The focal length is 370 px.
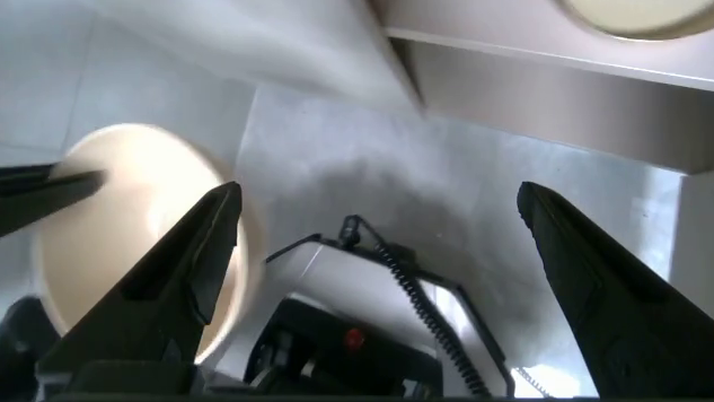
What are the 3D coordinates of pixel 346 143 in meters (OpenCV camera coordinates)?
(-0.022, -0.120, 0.776)

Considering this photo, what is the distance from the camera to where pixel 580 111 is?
0.54 m

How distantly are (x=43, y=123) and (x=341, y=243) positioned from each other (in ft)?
1.46

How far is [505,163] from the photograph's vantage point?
67.1cm

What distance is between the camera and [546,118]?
556 millimetres

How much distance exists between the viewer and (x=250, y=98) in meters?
0.86

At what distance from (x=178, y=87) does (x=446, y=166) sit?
1.711 ft

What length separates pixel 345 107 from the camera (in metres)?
0.79

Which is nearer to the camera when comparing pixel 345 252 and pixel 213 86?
pixel 345 252

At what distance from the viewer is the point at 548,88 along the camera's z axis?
55.5 cm

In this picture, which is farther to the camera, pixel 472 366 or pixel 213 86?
pixel 213 86

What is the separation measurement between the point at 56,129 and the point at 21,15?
14.4 cm

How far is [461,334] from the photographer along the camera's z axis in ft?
1.63

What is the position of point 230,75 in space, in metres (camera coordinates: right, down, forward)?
(-0.253, -0.252, 0.736)

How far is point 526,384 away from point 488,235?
0.28 m

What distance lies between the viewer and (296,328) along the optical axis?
58.4 cm

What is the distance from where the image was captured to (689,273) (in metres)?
0.46

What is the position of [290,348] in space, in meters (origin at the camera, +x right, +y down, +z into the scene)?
(-0.114, 0.252, 0.629)

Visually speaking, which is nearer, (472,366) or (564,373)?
(472,366)

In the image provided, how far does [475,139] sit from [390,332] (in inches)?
15.15

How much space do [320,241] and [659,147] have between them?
0.50 m
